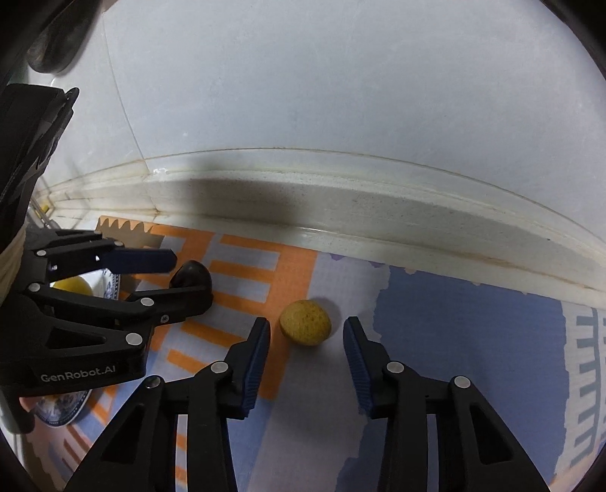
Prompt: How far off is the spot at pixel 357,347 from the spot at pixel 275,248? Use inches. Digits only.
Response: 3.8

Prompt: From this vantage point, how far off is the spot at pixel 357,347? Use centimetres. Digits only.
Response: 9.2

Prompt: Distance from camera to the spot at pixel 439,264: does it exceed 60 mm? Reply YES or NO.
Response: YES

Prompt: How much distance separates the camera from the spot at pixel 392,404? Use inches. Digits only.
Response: 2.5

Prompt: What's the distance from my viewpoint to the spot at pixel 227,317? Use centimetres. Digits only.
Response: 14.1

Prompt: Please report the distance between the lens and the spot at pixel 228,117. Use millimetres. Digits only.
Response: 138

